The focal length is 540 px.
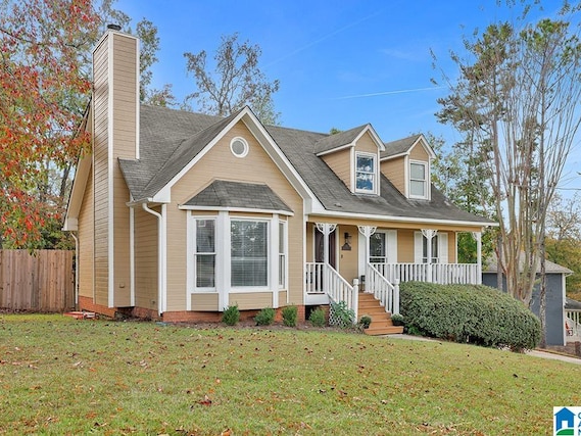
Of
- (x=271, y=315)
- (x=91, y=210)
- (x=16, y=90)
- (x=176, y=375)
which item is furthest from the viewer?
(x=91, y=210)

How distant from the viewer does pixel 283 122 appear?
105 feet

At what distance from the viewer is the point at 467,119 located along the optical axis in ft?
65.6

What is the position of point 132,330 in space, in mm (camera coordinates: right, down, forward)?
(-3186, 2262, 10899)

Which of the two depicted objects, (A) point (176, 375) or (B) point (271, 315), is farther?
(B) point (271, 315)

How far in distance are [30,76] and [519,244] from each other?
52.1 feet

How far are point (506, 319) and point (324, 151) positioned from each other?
833 centimetres

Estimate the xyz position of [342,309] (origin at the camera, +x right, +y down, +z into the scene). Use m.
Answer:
(1.43, 2.52, 14.69)

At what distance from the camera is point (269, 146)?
14.3m

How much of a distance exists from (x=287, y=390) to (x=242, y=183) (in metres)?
8.23

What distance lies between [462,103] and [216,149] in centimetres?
1038

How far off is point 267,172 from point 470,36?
384 inches

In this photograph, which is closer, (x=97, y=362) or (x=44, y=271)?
(x=97, y=362)

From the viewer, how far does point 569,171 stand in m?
18.7

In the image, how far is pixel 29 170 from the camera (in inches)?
435

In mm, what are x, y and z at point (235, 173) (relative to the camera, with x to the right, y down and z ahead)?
(-1433, -1169, 14015)

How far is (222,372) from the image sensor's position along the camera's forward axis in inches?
286

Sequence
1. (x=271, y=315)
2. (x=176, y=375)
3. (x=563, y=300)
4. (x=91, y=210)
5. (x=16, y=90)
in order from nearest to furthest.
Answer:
1. (x=176, y=375)
2. (x=16, y=90)
3. (x=271, y=315)
4. (x=91, y=210)
5. (x=563, y=300)

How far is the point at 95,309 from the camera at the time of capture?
51.5 feet

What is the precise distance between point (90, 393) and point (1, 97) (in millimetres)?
7631

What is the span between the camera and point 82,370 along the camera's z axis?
23.1 ft

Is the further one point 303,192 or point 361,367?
point 303,192

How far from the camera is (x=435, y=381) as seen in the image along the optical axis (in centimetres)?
752
